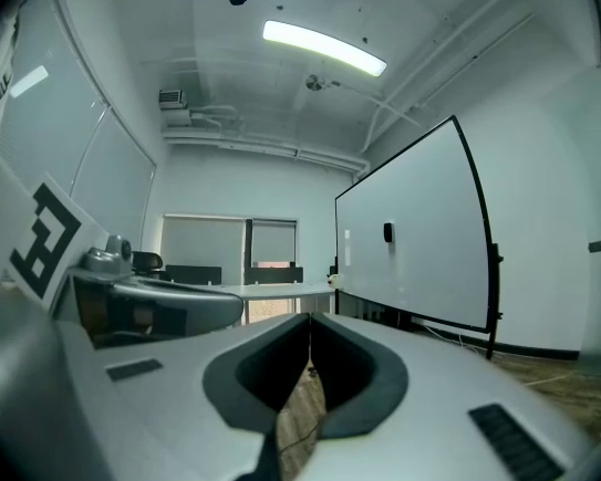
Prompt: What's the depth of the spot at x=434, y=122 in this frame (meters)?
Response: ~1.49m

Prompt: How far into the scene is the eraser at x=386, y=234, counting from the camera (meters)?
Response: ~0.86m

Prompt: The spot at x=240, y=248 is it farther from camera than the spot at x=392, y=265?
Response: Yes

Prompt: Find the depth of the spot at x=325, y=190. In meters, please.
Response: ~2.87m

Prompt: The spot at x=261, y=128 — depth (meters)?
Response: ~2.57m

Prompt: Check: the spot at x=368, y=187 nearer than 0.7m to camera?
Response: No

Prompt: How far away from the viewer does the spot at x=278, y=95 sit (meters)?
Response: ~1.98m

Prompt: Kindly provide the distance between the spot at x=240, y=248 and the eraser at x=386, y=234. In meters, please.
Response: ~2.14m

